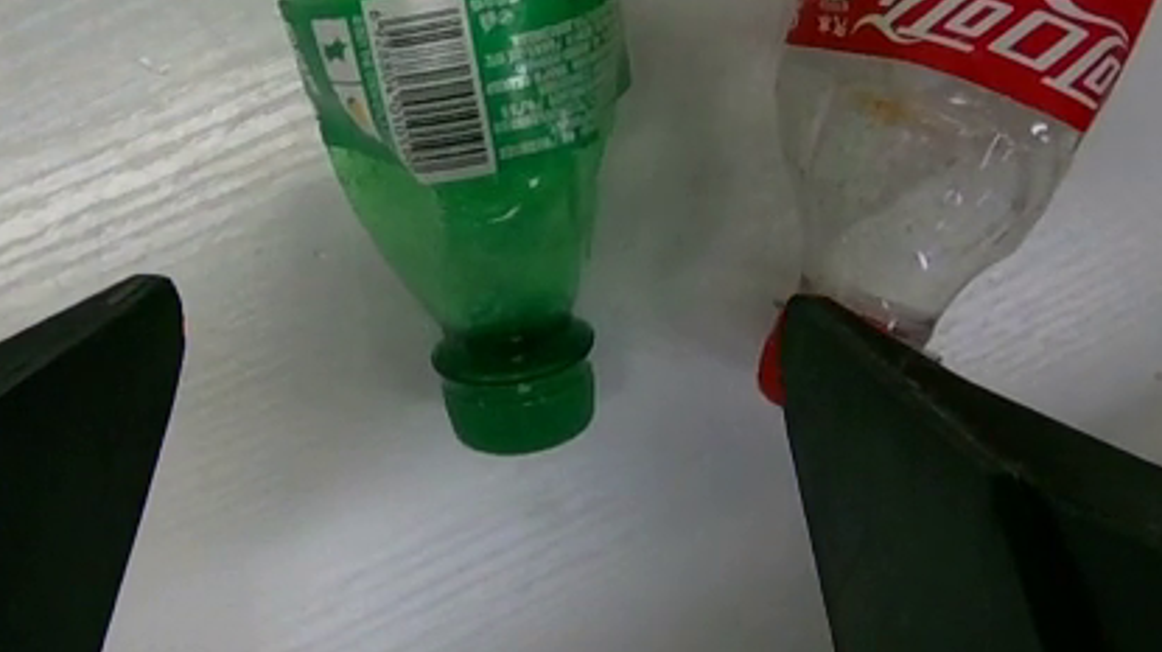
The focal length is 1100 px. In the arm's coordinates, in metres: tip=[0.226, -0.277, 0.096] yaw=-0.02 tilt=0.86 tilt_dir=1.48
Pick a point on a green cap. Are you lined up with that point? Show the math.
Green cap: at (519, 398)
Going straight down, the gripper lands at: (463, 280)
Gap right in the picture ~ 0.011 m
Gap up in the picture ~ -0.023 m
Picture right, in the arm's axes = (cos(yaw), sin(yaw)) = (cos(-0.02), sin(-0.02)) = (1.000, -0.020)
Picture up, in the arm's axes = (-sin(yaw), cos(yaw)) = (0.020, 1.000)
Move = gap right * picture right + gap up * picture up = 0.011 * (1.000, -0.020) + (-0.023) * (0.020, 1.000) = (0.011, -0.023) m
Goal = tip + move = (0.226, -0.277) + (0.011, -0.023) = (0.237, -0.300) m
Length of the move = sqrt(0.011**2 + (-0.023)**2) = 0.025 m
Lined up (within 0.02 m)? 0.025 >= 0.02, so no
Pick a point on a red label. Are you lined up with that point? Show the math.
Red label: at (995, 71)
Going straight down, the gripper lands at: (463, 280)
Gap right in the picture ~ 0.085 m
Gap up in the picture ~ 0.037 m
Picture right, in the arm's axes = (cos(yaw), sin(yaw)) = (cos(-0.02), sin(-0.02)) = (1.000, -0.020)
Picture up, in the arm's axes = (-sin(yaw), cos(yaw)) = (0.020, 1.000)
Move = gap right * picture right + gap up * picture up = 0.085 * (1.000, -0.020) + 0.037 * (0.020, 1.000) = (0.086, 0.035) m
Goal = tip + move = (0.226, -0.277) + (0.086, 0.035) = (0.312, -0.242) m
Length of the move = sqrt(0.086**2 + 0.035**2) = 0.093 m
Lined up (within 0.02 m)? 0.093 >= 0.02, so no
